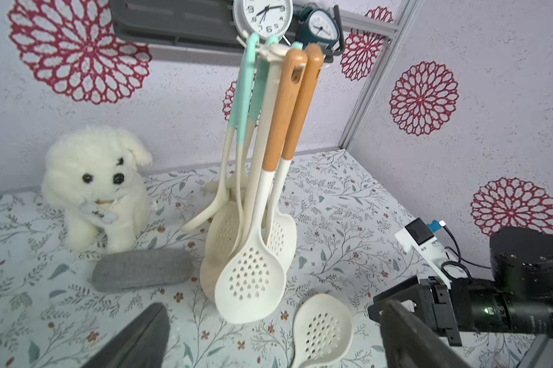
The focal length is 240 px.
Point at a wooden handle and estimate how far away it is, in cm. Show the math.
Location: (296, 58)
Opposite edges: (267, 171), (298, 49)
Size in the image = sqrt((298 - 267)**2 + (171 - 49)**2) = 126 px
Physical size ~ 12.3 cm
Distance = focal length * physical size / size in the image = 240 * 12.3 / 126 = 23.4 cm
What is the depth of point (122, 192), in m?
0.39
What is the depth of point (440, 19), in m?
0.69
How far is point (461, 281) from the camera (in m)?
0.31
